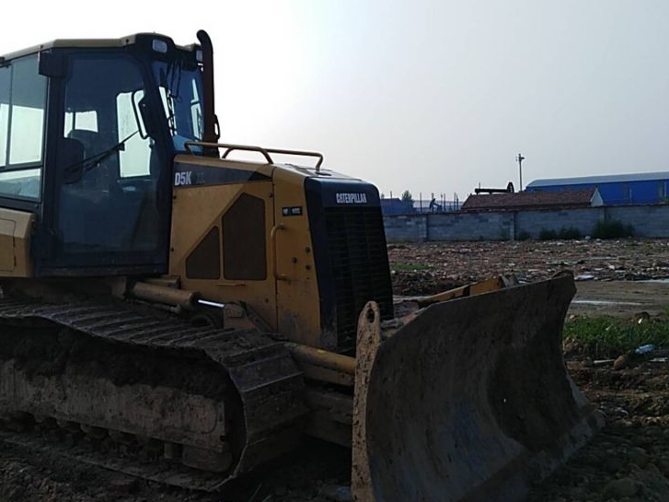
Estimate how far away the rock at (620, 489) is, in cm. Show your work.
Edges: (604, 490), (641, 485)
Physical size: about 20.8 cm
Apparent size = sqrt((641 - 604)^2 + (490 - 485)^2) = 37 px
Focal length: about 790 px
Distance = focal length * physical size / apparent size = 790 * 20.8 / 37 = 444.1 cm
